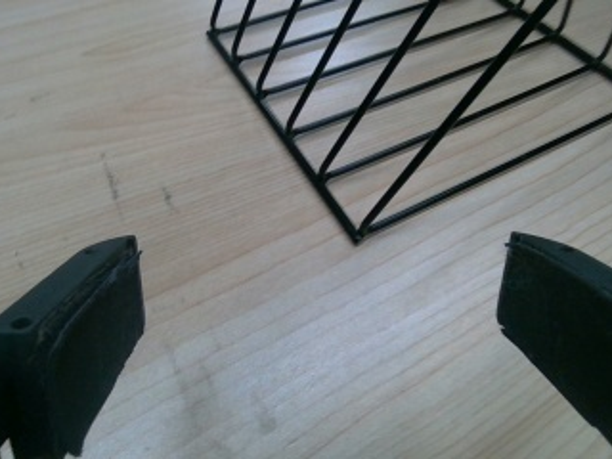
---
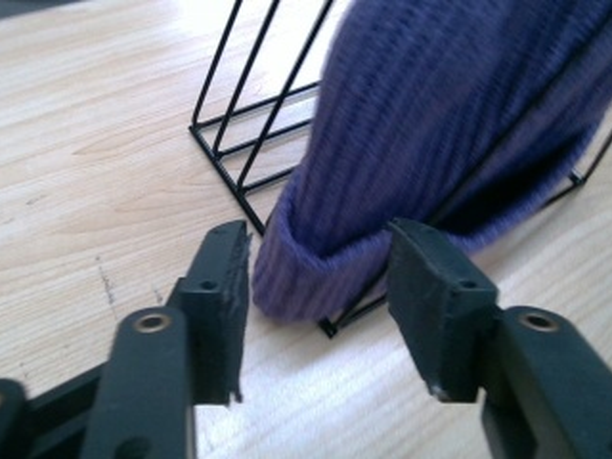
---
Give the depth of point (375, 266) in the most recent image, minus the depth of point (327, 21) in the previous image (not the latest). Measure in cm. -9.0 centimeters.
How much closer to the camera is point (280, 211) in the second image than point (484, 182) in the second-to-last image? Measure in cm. 4.9 centimeters.
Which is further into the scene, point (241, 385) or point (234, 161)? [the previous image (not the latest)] Point (234, 161).
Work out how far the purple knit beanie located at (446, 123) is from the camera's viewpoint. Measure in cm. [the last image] 14.0 centimeters.
